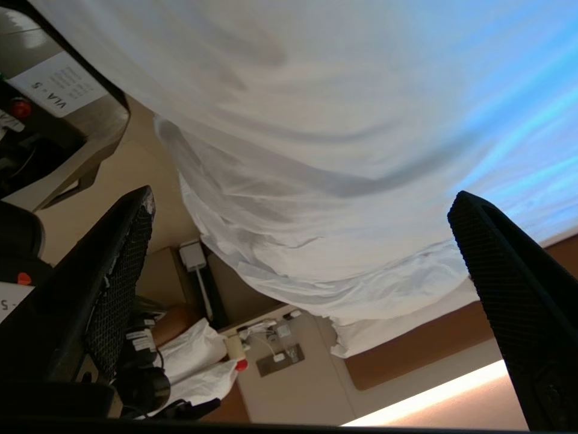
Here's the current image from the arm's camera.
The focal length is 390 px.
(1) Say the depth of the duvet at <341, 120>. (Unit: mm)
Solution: About 260 mm
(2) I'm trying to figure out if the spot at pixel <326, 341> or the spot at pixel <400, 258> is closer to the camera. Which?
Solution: The spot at pixel <400, 258>
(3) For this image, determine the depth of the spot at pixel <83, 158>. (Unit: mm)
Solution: About 702 mm
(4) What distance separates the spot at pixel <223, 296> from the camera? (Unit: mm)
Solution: About 1785 mm
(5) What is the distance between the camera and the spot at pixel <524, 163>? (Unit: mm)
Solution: About 496 mm
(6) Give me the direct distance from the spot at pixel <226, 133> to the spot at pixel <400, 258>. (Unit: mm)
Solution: About 687 mm
